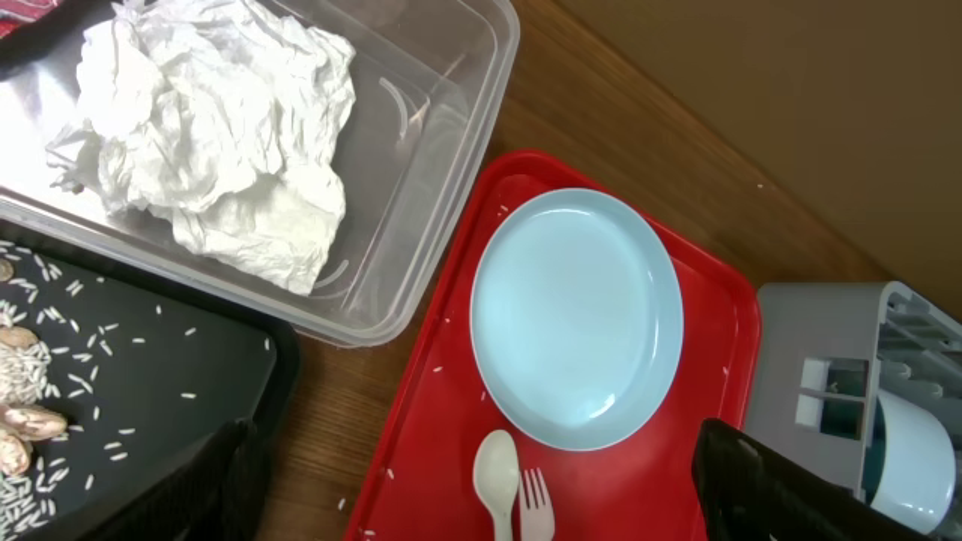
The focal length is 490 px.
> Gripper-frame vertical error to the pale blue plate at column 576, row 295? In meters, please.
0.104 down
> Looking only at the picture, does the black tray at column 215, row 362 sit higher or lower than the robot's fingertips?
Higher.
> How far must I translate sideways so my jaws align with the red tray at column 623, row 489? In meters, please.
0.107 to the right
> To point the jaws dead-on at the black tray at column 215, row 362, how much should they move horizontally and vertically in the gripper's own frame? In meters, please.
0.144 to the left / 0.088 down
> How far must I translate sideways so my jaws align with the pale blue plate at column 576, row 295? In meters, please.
0.071 to the right
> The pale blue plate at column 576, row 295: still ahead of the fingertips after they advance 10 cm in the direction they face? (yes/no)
Yes.
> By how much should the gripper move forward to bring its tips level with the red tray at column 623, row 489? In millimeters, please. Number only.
188
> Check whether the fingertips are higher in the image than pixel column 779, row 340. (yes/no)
No.
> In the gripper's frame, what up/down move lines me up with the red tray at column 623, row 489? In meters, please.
0.238 down
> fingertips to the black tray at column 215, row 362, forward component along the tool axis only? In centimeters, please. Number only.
14.3
